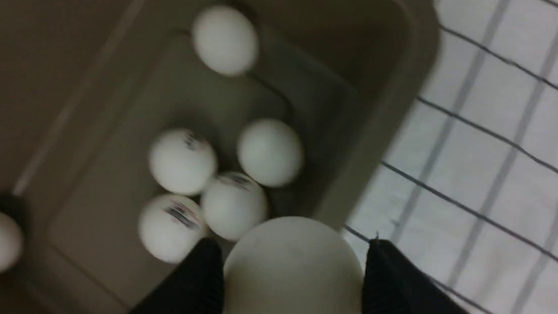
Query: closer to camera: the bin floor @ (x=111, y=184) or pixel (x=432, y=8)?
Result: pixel (x=432, y=8)
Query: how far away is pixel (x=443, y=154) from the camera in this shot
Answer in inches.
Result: approx. 11.1 inches
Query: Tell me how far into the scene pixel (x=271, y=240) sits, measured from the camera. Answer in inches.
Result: approx. 4.6 inches
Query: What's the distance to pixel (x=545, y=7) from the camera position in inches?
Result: approx. 11.1 inches
